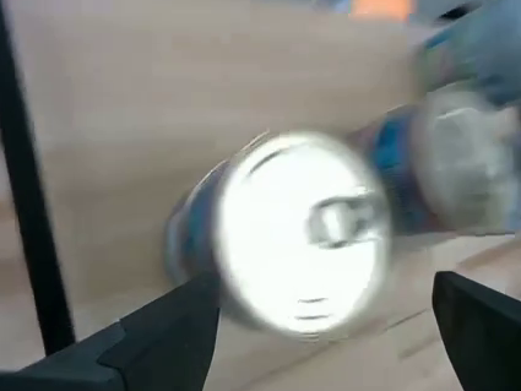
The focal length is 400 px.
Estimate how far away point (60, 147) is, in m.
0.189
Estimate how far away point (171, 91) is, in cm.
22.3
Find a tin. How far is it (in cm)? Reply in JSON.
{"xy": [280, 224], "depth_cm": 15.0}
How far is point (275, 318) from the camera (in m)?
0.145
